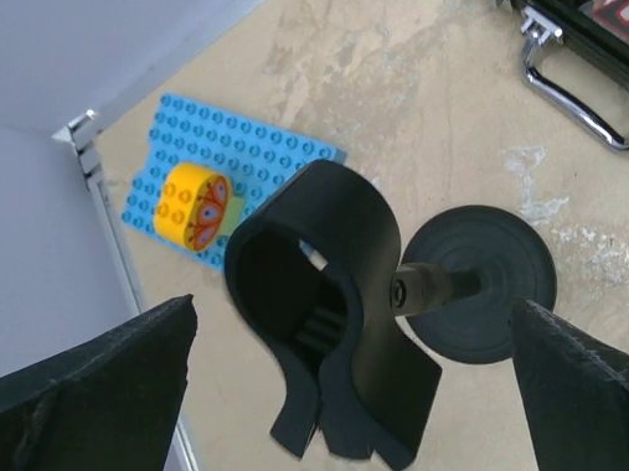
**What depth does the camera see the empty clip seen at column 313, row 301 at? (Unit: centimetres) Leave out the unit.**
17.5

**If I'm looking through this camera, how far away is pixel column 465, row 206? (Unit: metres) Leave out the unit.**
0.365

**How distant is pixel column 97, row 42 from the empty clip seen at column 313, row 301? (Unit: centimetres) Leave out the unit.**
42.9

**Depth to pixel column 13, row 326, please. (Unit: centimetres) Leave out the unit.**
47.0

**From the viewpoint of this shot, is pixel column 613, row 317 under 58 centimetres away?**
yes

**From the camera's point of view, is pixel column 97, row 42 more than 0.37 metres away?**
yes

